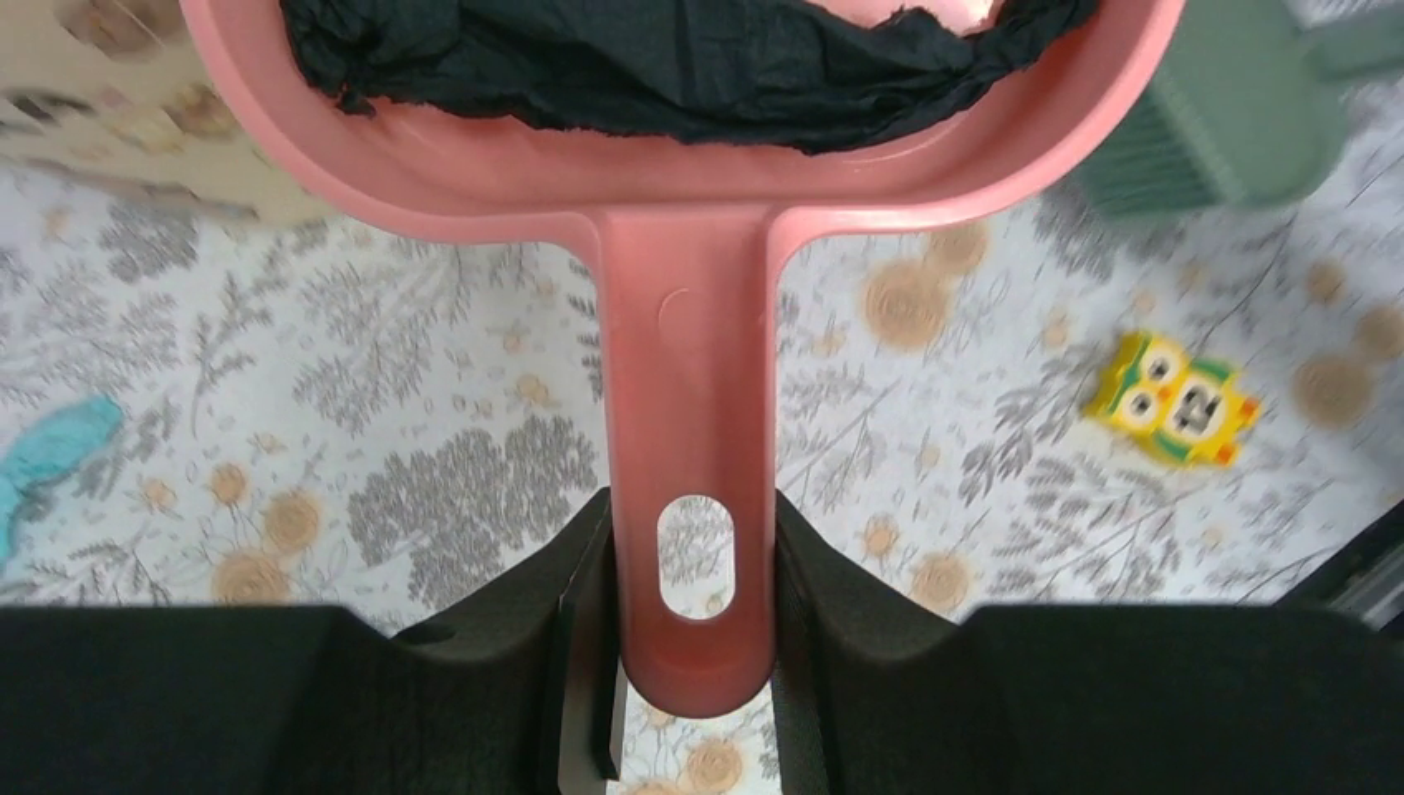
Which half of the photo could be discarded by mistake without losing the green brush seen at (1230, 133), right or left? Left.
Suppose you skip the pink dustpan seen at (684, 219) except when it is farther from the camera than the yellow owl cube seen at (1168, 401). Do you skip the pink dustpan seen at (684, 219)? Yes.
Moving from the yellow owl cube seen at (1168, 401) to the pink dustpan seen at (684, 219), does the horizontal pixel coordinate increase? No.
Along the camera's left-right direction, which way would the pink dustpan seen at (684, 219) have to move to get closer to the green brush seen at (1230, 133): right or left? Right.
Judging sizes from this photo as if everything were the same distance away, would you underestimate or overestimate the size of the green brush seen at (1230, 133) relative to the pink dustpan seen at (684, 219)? Underestimate.
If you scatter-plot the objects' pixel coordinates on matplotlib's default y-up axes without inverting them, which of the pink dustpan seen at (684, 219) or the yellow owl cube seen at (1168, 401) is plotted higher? The yellow owl cube.
